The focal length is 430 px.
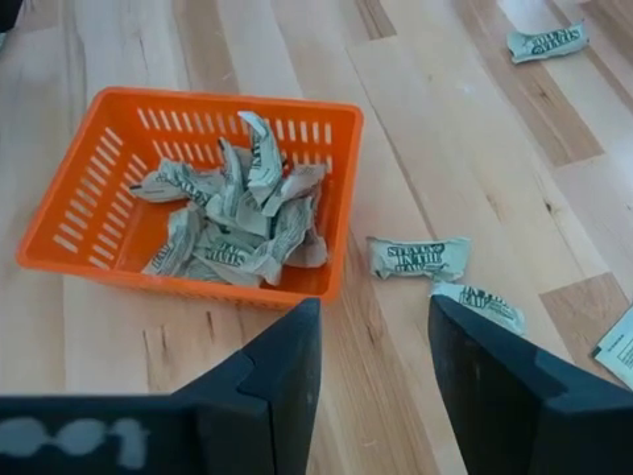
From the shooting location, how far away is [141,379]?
232 mm

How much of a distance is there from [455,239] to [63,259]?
0.211 m

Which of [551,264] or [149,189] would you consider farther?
[149,189]

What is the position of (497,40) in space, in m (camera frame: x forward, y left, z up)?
(0.325, -0.142, 0.154)

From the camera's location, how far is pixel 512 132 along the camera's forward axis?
284 millimetres

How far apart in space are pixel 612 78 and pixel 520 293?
191mm

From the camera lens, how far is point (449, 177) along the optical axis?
272 millimetres

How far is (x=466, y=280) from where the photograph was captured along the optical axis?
0.789 feet

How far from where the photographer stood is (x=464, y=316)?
91mm

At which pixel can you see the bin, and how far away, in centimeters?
(89,213), 24.2 centimeters

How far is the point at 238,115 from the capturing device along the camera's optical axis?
0.805 feet

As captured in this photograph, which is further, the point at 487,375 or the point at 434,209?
the point at 434,209

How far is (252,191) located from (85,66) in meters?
0.219

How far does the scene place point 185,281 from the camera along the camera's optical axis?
0.192m

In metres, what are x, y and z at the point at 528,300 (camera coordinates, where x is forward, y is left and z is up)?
(0.232, -0.119, -0.035)

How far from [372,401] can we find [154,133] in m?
0.203

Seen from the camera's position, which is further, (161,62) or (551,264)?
(161,62)

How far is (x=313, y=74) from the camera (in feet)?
1.060
